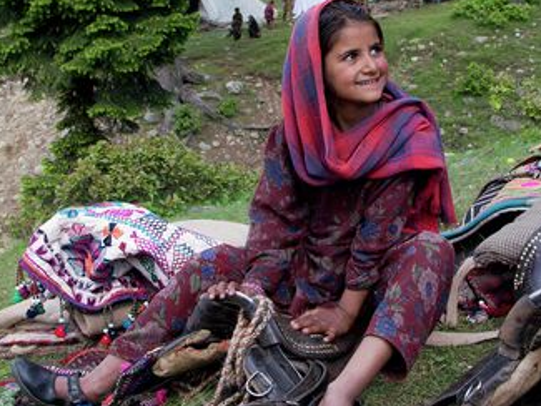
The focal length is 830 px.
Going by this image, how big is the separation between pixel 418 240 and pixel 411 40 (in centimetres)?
1599

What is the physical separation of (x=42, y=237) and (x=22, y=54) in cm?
890

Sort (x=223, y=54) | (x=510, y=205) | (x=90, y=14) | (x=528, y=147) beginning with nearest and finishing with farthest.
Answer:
1. (x=510, y=205)
2. (x=528, y=147)
3. (x=90, y=14)
4. (x=223, y=54)

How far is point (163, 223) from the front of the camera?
15.0 feet

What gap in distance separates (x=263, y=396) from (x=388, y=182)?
94cm

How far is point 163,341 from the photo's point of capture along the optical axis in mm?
3544

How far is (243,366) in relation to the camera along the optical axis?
312 centimetres

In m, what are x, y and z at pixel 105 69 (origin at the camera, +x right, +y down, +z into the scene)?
(-2.47, -2.01, 12.46)

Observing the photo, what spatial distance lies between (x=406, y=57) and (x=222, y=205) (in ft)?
30.7

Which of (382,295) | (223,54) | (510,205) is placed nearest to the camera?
(382,295)

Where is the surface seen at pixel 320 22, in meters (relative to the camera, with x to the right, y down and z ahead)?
(0.20, -0.72, 3.30)

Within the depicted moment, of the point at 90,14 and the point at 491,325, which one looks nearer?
the point at 491,325

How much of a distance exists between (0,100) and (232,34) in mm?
6125

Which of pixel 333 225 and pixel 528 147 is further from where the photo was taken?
pixel 528 147

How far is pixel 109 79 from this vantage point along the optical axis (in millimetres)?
12811

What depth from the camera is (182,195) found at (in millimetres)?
9992

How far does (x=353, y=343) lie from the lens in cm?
332

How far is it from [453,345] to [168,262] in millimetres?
1567

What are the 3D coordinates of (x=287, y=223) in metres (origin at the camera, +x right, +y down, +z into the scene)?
(0.07, 0.09, 3.52)

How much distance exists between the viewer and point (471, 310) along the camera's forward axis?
381cm

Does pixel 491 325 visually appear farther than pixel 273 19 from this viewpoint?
No

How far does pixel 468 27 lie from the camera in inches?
731

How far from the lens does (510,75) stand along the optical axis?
16347 mm
